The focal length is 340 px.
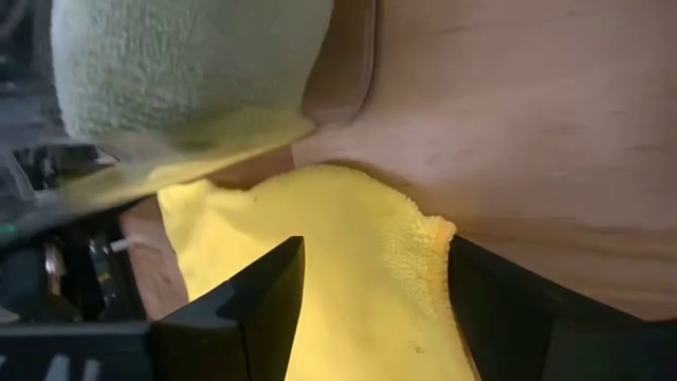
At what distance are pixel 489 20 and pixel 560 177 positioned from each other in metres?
0.05

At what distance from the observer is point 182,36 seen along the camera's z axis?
67 millimetres

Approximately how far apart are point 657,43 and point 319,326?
0.542ft

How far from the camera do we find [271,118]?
3.99 inches

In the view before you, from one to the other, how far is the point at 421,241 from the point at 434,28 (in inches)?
2.68

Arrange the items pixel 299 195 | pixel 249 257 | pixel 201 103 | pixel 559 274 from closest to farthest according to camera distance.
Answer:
pixel 201 103, pixel 559 274, pixel 299 195, pixel 249 257

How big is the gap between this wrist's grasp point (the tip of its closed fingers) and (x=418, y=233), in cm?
1.7

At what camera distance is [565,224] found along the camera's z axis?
0.09m

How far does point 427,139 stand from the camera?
0.12 m

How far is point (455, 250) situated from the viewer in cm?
9.6

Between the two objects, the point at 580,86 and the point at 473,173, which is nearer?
the point at 580,86

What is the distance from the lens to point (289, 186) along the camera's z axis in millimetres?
164

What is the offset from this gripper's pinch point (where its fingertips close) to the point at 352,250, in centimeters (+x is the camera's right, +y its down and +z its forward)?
(-0.7, 0.6, 3.4)

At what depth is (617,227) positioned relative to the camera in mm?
85

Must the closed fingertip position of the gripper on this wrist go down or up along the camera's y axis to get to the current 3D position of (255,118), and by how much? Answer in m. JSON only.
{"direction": "up", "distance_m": 0.039}

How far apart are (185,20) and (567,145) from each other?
0.306 ft

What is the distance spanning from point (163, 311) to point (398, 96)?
0.44 metres

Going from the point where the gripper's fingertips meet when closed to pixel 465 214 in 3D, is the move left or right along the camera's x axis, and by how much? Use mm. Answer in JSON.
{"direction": "right", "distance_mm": 29}

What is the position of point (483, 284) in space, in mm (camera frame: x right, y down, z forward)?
(33, 22, 80)

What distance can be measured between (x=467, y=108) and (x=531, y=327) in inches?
2.53

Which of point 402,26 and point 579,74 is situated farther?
point 402,26

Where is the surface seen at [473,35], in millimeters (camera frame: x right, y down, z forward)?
(37, -45, 97)

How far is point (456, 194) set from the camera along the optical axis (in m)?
0.11

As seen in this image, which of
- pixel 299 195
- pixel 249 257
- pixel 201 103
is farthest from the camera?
pixel 249 257

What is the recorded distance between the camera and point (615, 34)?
0.251 feet

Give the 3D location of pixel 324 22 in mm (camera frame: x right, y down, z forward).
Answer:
(-6, -47, 95)

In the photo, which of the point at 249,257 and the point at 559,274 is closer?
the point at 559,274
